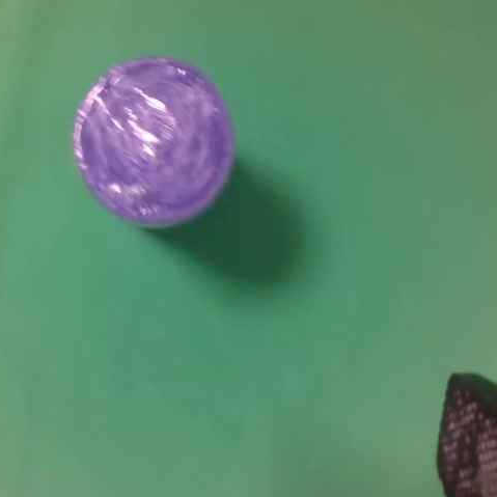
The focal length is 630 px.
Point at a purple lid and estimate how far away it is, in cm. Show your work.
Position in the image: (154, 140)
Edge pixels: (153, 58), (153, 226)
Apparent span = 226 - 58 = 168 px
True span: about 6.5 cm
Depth = focal length * true span / apparent span = 630 * 6.5 / 168 = 24.4 cm
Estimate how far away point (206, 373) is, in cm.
36.5
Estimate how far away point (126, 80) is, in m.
0.243
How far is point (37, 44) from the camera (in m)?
0.358
